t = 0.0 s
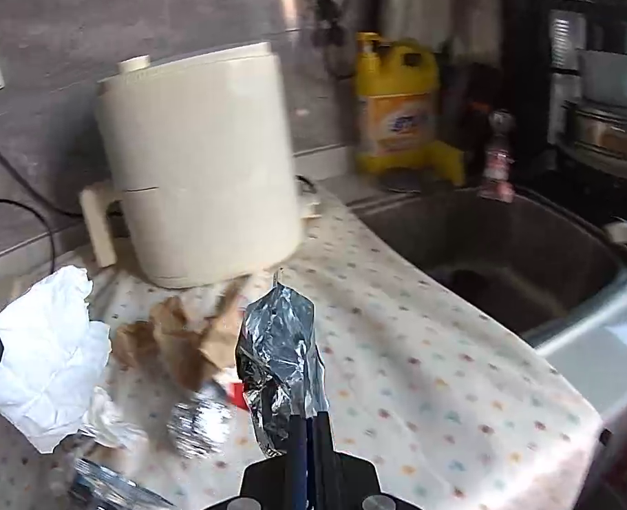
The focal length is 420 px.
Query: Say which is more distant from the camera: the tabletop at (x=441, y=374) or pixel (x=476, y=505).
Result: Looks like the tabletop at (x=441, y=374).
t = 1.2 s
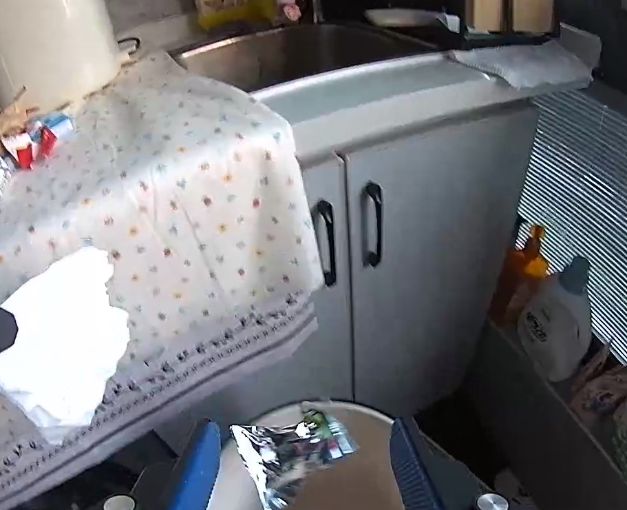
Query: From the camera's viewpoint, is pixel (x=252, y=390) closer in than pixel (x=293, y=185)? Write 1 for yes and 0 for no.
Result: 0
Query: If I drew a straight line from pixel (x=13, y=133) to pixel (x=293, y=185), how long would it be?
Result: That's roughly 31.5 centimetres.
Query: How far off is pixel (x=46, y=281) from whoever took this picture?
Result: Somewhere near 17.9 centimetres.
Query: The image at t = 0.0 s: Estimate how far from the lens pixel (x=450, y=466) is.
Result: About 25.7 centimetres from the camera.
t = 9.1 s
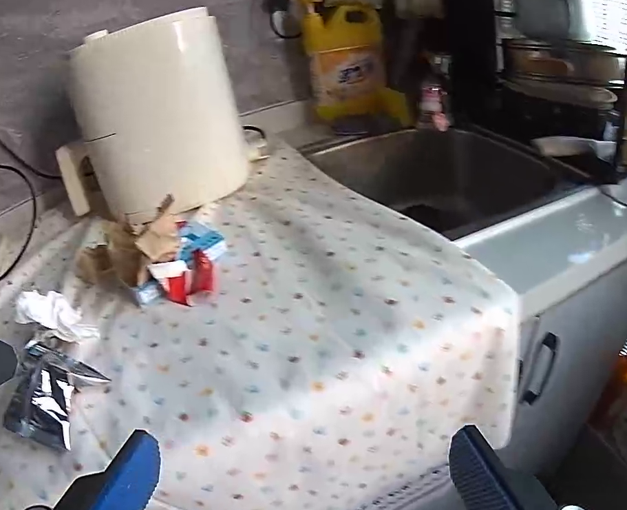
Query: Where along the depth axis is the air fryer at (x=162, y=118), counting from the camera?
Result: I'd estimate 46.0 centimetres.
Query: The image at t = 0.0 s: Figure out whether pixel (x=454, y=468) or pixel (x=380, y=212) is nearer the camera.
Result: Closer: pixel (x=454, y=468)
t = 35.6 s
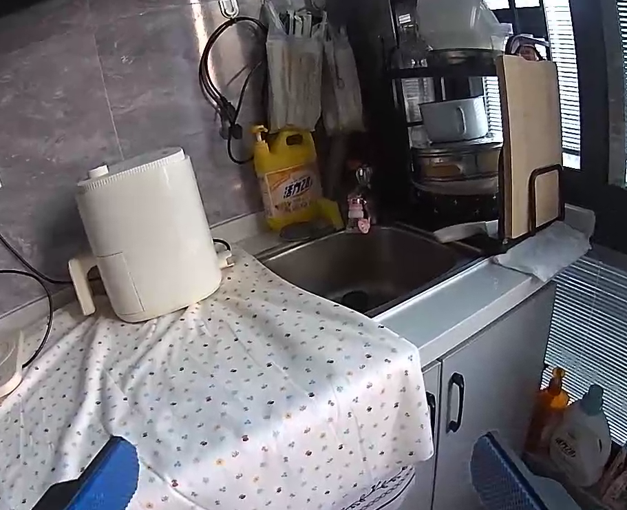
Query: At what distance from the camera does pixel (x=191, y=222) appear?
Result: 67.1 centimetres or so.
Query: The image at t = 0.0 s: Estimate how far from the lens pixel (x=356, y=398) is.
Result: Roughly 32.2 centimetres.
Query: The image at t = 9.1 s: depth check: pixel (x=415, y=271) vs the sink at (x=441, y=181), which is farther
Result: The more distant is the sink at (x=441, y=181).
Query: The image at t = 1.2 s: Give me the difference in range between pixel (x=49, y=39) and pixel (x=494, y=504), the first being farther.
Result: Around 38.4 centimetres, I think.
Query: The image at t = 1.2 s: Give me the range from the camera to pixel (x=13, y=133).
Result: Around 36.4 centimetres.
